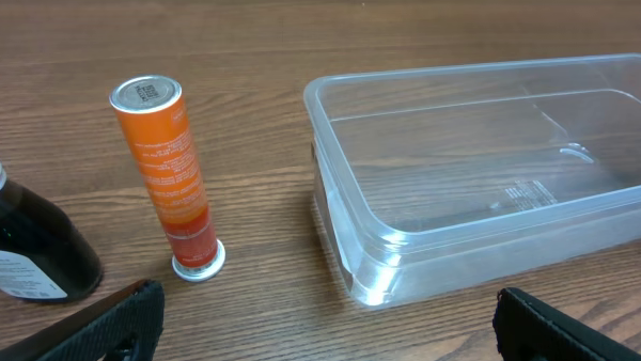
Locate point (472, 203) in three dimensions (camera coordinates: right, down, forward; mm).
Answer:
(131, 20, 294)

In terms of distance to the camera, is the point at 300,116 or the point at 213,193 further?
the point at 300,116

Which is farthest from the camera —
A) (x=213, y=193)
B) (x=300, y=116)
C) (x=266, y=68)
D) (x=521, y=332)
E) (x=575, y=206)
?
(x=266, y=68)

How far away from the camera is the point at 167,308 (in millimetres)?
218

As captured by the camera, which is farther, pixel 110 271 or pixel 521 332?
pixel 110 271

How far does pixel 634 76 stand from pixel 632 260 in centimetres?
16.8

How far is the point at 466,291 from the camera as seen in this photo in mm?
240

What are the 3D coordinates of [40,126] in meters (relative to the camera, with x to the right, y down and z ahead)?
(-0.255, -0.049, 0.318)

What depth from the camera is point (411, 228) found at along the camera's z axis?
10.71 inches

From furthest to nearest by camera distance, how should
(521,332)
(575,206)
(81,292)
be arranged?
1. (81,292)
2. (575,206)
3. (521,332)

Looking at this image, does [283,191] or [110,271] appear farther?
[283,191]

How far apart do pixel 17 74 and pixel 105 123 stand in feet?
0.450

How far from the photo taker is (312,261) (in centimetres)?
24.7

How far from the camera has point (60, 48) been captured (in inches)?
16.12

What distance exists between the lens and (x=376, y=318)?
22.3 cm

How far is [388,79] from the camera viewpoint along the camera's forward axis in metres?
0.245

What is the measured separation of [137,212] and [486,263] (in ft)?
0.828

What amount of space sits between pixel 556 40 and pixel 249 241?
0.586 m

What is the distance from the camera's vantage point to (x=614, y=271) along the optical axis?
0.259m

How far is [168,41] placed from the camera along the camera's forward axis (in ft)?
1.448

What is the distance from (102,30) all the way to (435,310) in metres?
0.503

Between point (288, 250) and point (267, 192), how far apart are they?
0.186ft

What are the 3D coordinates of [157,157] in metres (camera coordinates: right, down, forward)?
(-0.071, -0.010, 0.152)
